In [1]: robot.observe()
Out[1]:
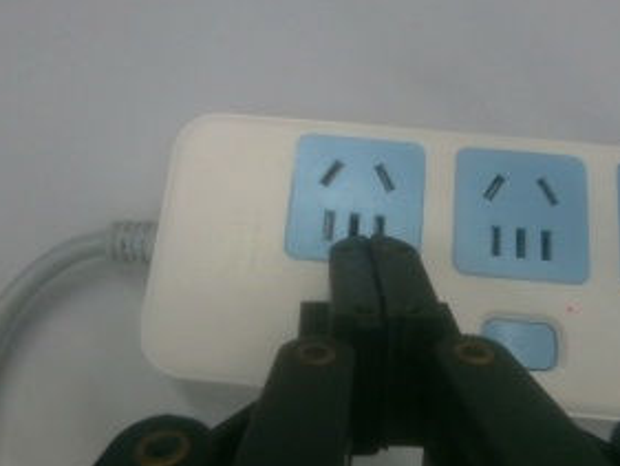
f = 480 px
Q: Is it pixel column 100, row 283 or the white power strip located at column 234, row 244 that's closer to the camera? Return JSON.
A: {"value": "white power strip located at column 234, row 244"}
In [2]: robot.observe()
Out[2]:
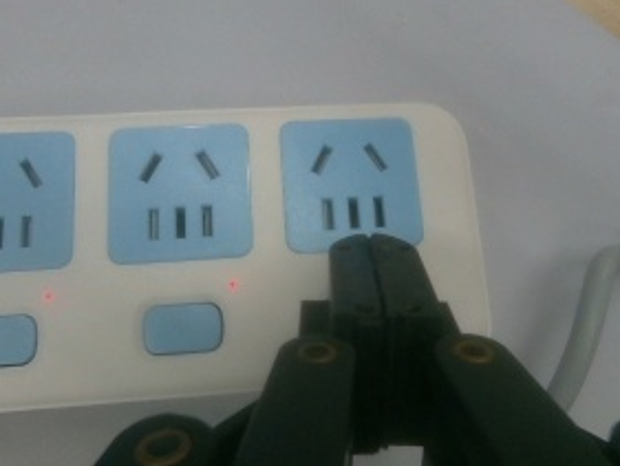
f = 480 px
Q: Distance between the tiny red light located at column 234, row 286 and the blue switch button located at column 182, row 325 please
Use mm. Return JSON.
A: {"value_mm": 15}
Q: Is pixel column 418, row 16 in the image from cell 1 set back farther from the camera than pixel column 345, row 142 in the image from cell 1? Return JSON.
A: {"value": true}
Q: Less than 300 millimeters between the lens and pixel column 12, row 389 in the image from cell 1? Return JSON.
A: {"value": true}
